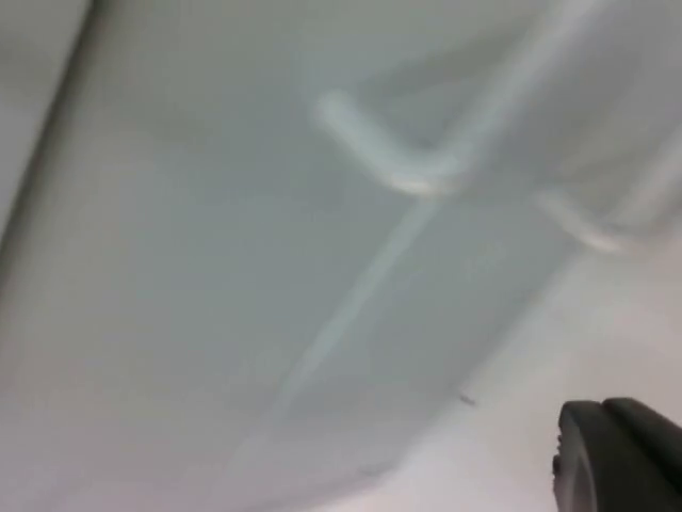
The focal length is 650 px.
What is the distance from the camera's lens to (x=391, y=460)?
0.259 m

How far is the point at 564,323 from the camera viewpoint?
0.712 ft

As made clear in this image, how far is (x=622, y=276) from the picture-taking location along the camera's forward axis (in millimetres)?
206

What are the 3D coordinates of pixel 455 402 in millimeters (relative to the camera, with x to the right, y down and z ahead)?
(41, 50, 242)

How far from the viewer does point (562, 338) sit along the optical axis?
8.55 inches

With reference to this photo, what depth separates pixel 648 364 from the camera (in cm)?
20.0

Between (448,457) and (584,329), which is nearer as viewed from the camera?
(584,329)

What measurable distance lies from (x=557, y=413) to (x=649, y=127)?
9.5cm

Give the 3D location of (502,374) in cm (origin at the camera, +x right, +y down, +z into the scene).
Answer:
(5.5, 3.8, 23.0)

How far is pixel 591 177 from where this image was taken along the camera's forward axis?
0.675ft

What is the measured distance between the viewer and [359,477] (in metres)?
0.270

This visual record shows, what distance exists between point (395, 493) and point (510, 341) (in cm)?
7.9

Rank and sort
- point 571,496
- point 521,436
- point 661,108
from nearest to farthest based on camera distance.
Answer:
point 571,496, point 661,108, point 521,436

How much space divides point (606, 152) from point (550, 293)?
49mm

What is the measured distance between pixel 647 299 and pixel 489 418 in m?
0.068

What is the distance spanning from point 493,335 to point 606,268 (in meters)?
0.045

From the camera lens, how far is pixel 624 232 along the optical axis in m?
0.206

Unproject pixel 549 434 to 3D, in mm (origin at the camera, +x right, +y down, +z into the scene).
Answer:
(68, 56, 219)

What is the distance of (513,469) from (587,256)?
0.253ft

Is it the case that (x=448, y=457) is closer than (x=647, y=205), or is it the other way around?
(x=647, y=205)

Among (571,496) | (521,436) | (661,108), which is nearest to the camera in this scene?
(571,496)

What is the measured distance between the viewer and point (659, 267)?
199mm

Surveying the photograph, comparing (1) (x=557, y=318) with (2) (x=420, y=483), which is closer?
(1) (x=557, y=318)
